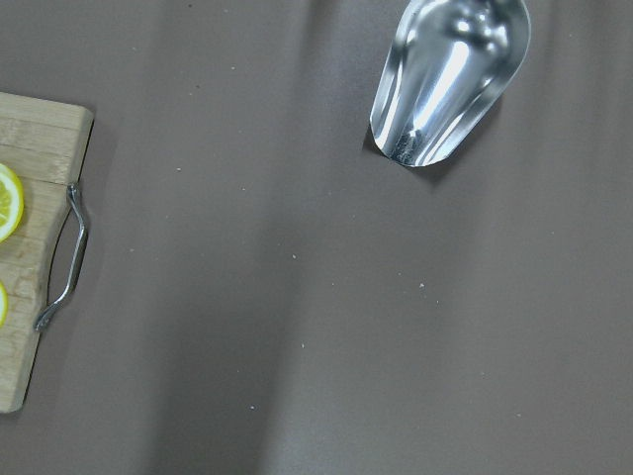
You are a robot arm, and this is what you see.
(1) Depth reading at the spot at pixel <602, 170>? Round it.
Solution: approximately 0.37m
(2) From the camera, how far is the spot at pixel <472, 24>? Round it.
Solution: approximately 0.36m
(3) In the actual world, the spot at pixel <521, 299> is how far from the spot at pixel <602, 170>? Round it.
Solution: approximately 0.13m
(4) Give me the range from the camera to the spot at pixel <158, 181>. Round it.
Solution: approximately 0.37m
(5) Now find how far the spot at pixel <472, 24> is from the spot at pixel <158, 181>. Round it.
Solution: approximately 0.28m
